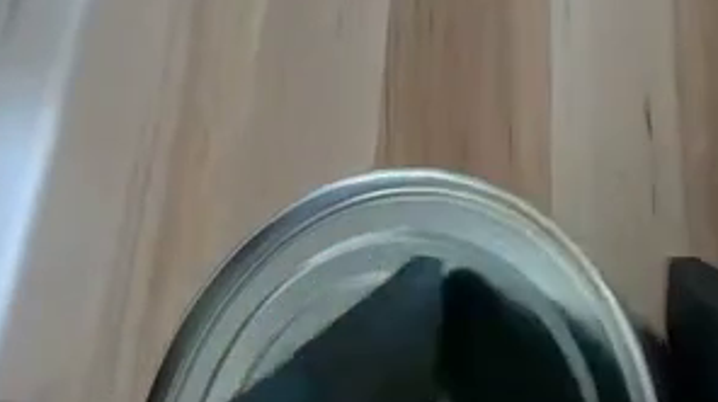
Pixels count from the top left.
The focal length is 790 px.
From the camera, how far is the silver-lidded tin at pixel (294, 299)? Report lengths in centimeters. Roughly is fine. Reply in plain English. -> From the lens, the silver-lidded tin at pixel (294, 299) is about 12 cm away.
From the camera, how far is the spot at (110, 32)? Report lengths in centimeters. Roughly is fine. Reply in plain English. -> From the lens, the spot at (110, 32) is about 22 cm away.
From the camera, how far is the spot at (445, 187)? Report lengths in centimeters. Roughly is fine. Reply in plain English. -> From the lens, the spot at (445, 187) is about 11 cm away.
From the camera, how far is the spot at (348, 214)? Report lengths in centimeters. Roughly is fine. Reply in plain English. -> From the lens, the spot at (348, 214) is about 12 cm away.
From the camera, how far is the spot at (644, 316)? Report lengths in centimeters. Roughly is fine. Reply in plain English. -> From the lens, the spot at (644, 316) is about 11 cm away.
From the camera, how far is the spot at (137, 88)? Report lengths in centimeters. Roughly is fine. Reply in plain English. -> From the lens, the spot at (137, 88) is about 21 cm away.
